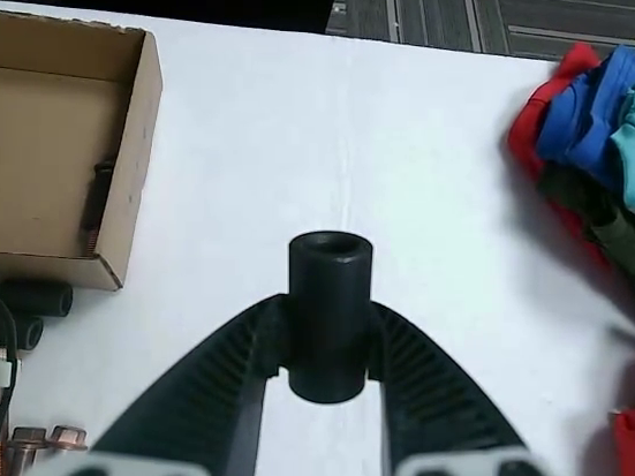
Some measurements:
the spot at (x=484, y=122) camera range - 39.9 cm.
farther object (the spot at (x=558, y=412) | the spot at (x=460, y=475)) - The spot at (x=558, y=412).
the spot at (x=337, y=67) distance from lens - 40.7 cm.
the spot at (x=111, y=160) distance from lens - 33.2 cm.
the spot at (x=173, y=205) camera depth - 33.4 cm.
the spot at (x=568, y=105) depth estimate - 34.0 cm.
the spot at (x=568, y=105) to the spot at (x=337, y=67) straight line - 17.2 cm.
